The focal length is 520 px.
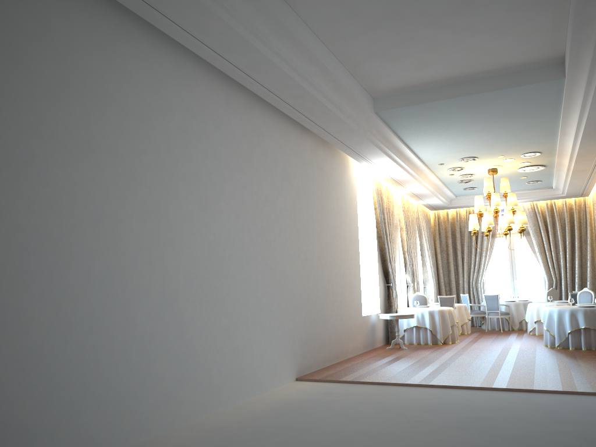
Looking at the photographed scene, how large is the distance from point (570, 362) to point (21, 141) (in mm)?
8777

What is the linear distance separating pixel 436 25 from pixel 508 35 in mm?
1053

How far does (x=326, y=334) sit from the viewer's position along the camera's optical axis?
929cm

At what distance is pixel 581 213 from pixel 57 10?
1667 cm

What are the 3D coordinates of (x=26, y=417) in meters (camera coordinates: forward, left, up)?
(3.86, 2.03, -1.45)

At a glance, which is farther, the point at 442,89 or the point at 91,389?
the point at 442,89

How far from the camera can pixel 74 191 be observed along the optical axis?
14.5ft

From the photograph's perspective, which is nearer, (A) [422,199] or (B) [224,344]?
(B) [224,344]

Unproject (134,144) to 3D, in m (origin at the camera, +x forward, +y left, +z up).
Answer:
(5.16, 1.64, 0.79)

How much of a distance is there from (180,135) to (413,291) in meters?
10.7

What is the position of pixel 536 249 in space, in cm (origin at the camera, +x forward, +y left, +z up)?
(1683, -779, -86)

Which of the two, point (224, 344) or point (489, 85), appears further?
point (489, 85)

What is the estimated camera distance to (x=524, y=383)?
705 cm

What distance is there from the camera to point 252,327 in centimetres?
696

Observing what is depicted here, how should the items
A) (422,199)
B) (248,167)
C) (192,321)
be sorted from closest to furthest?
(192,321)
(248,167)
(422,199)

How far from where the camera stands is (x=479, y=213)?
12.8 m

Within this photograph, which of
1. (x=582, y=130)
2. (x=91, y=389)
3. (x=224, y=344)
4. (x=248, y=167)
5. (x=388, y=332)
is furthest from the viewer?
(x=388, y=332)

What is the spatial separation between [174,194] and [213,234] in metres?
0.84

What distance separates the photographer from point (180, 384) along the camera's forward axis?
217 inches

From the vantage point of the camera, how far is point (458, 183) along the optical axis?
49.1 feet

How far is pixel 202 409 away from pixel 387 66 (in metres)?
5.29

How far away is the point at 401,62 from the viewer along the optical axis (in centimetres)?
744

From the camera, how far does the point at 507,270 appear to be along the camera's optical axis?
23.6m
